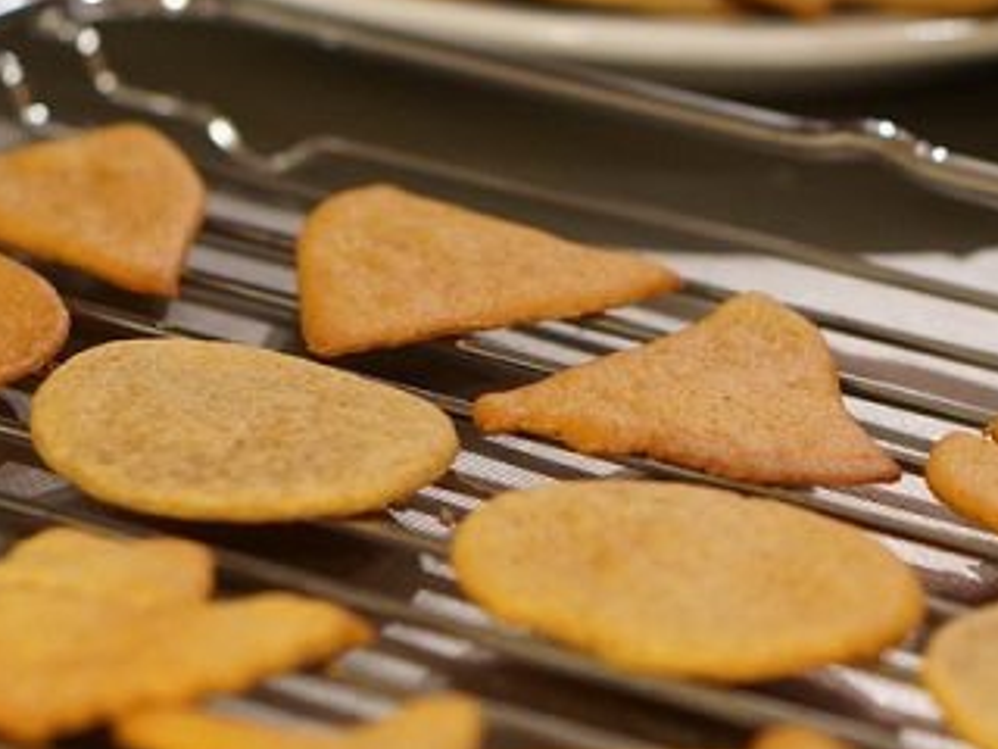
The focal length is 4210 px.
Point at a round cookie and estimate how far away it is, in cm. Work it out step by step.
Location: (232, 432)
Edge pixels: (32, 416), (453, 454)
Apparent size = sqrt((453 - 32)^2 + (454 - 416)^2) = 423 px
True size: about 6.2 cm
Depth = focal length * true size / apparent size = 4210 * 6.2 / 423 = 61.7 cm
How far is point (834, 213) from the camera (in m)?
0.756
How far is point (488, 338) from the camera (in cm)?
67.5
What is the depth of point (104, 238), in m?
0.679
